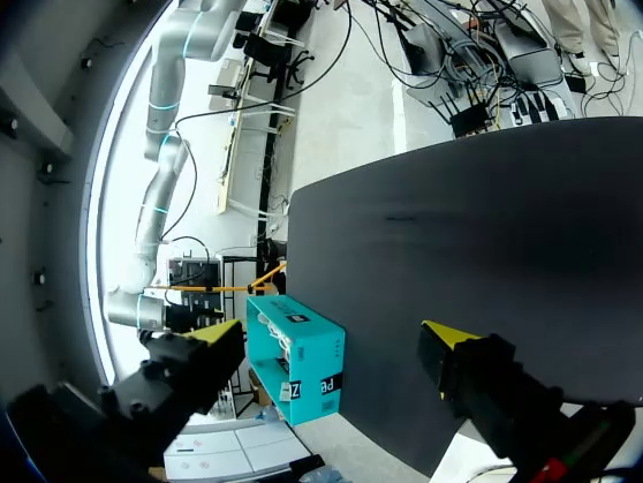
How far is the spot at (231,430) from where the picture was taken?
A. 2.42 m B. 3.72 m C. 1.58 m
A. 2.42 m
distance from camera to the spot at (335,431)?
A. 4.68 m B. 2.97 m C. 1.88 m D. 1.19 m
C. 1.88 m
Does the spot at (509,224) fall at a range of less than 0.41 m from the camera?
A. Yes B. No
A. Yes
What's the as-the-crow-flies distance from the spot at (241,246) to the spot at (509,224)?
A. 13.42 m B. 3.35 m C. 1.68 m D. 6.71 m
B. 3.35 m
Compute the norm of the vector from the spot at (399,131) to the spot at (271,145).
A. 2.65 m B. 0.87 m C. 1.52 m
A. 2.65 m
I'd like to know the distance between the spot at (231,430) and the spot at (335,431).
A. 1.66 m B. 0.89 m
A. 1.66 m
Is it the case that the spot at (399,131) lies farther from the camera than the spot at (271,145)?
A. No B. Yes
A. No
Need depth of the spot at (241,246) from the camera.
A. 1.80 m B. 3.31 m
B. 3.31 m
